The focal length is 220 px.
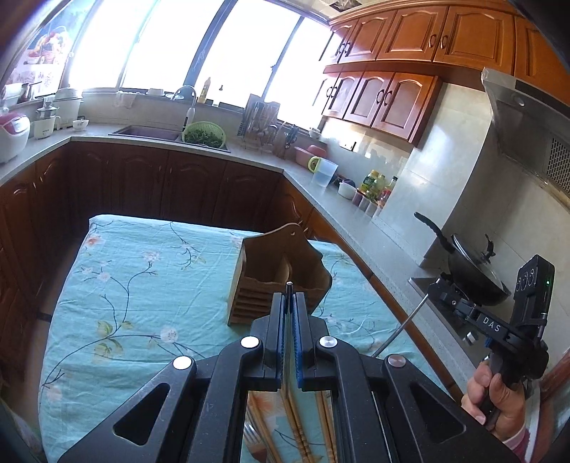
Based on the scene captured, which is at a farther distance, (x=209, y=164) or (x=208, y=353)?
(x=209, y=164)

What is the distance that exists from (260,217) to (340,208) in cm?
64.1

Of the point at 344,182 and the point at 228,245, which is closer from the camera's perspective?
the point at 228,245

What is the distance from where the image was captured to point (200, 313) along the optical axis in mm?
371

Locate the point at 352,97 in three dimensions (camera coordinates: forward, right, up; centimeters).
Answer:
(127.9, 46.3, 105.2)

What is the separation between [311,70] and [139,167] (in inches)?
61.84

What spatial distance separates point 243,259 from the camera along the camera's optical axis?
1.054ft

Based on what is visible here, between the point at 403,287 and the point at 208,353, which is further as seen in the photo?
the point at 403,287

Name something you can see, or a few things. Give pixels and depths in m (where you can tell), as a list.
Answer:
- black wok [473,263]
- thin dark-tipped metal utensil [289,286]
- light blue floral cloth [142,285]: 0.359 m
- clear jug [325,173]
- green colander [203,134]: 1.339 m
- sink [146,132]

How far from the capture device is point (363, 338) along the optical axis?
0.46m

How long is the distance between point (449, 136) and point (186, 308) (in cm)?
119.3

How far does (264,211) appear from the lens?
1536 mm

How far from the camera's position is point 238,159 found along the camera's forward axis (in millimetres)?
1268

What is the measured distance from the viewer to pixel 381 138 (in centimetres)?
134.3

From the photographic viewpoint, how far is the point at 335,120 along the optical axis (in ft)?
5.84

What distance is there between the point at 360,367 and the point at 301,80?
2039 millimetres

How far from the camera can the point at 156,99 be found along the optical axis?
1.18 m

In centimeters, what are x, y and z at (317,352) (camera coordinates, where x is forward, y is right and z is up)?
(8.2, 1.2, -4.4)
